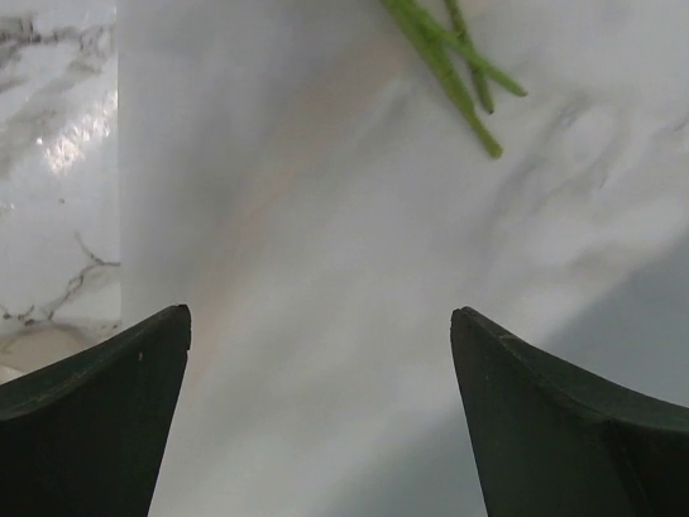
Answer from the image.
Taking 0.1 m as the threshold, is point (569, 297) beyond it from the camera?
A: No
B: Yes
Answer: B
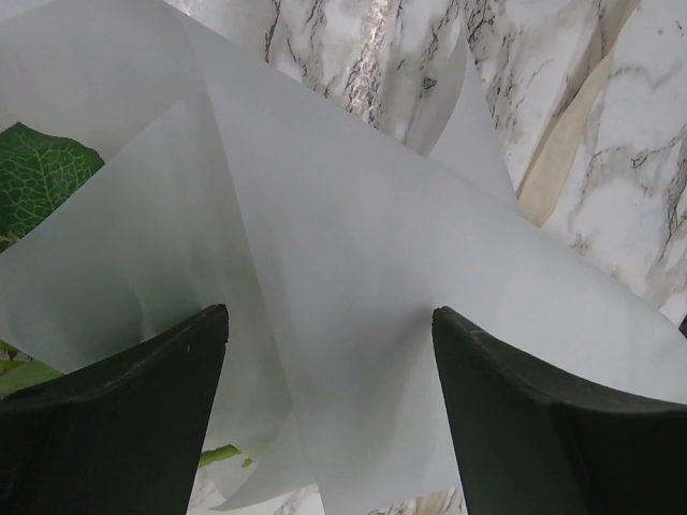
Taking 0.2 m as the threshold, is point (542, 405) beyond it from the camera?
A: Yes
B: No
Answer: B
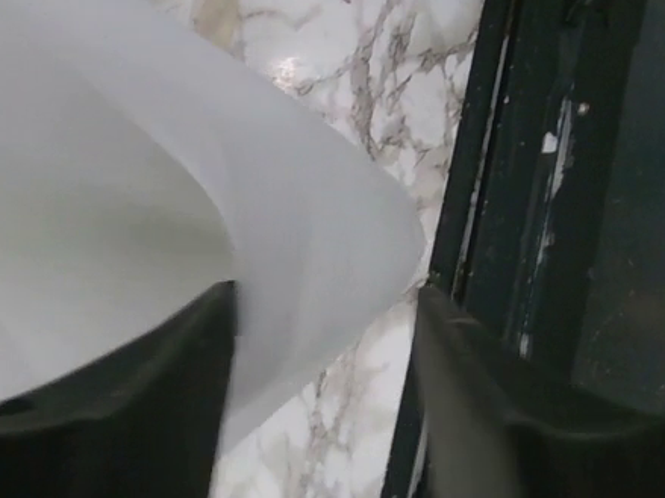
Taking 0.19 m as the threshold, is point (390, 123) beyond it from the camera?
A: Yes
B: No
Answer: A
